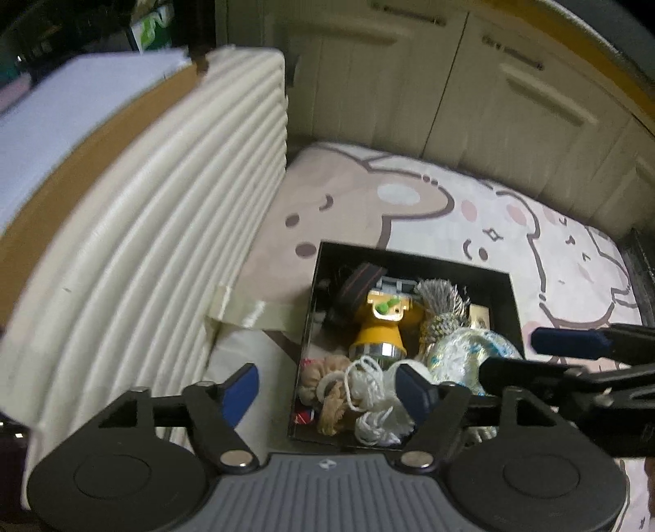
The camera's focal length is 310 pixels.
> what depth is the spot at column 360, row 89 at
[A] 39.4 cm [B] 24.9 cm
A
> Report the depth value at the spot at column 442, row 405.
[A] 18.0 cm [B] 8.2 cm [C] 39.4 cm [D] 3.7 cm
B
> Camera-to-spot at column 150, row 253 range?
[A] 23.7 cm [B] 16.0 cm [C] 10.9 cm [D] 7.4 cm
B
> What's the range from the camera to the spot at column 234, row 400?
[A] 6.7 cm [B] 10.4 cm [C] 16.1 cm
B
> For the spot at column 407, row 55 and the spot at column 374, row 98, which is farther from the camera?
[A] the spot at column 374, row 98 [B] the spot at column 407, row 55
A
